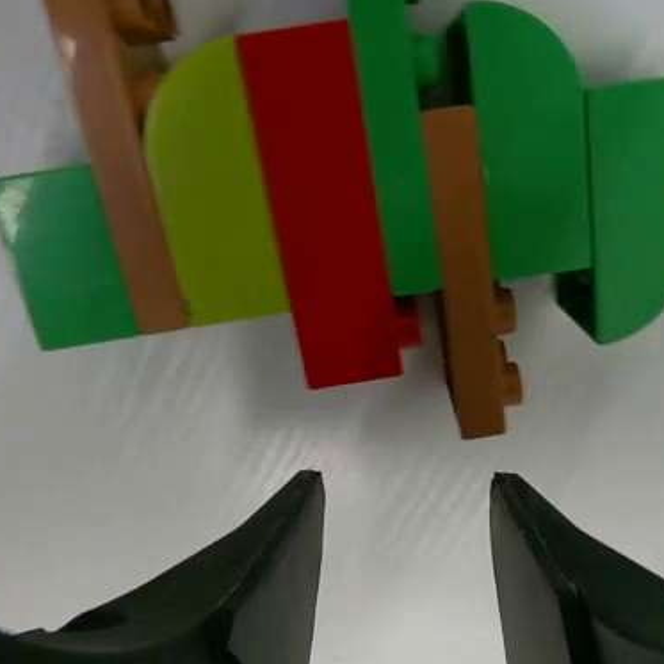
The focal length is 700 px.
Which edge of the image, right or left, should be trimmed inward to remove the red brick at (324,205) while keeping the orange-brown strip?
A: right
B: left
A
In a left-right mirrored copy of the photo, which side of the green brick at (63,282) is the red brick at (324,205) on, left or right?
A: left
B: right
A
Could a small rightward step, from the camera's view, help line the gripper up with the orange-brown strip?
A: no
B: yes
A
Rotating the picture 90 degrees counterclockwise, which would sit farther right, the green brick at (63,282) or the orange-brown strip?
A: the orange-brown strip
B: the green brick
B
